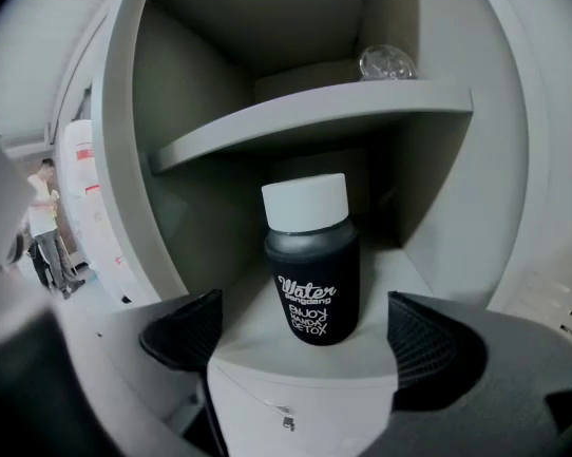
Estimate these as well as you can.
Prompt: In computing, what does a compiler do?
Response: A compiler translates source code written by a programmer into a form that a computer can run.

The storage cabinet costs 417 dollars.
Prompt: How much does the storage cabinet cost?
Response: 417 dollars

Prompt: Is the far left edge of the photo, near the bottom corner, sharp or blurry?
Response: Blurry

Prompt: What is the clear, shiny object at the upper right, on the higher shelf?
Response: It is a small, transparent, rounded object that looks like glass or plastic.

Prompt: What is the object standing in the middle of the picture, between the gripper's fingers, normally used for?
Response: It is normally used for holding and carrying a drink.

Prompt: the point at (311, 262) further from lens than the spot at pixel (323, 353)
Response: no

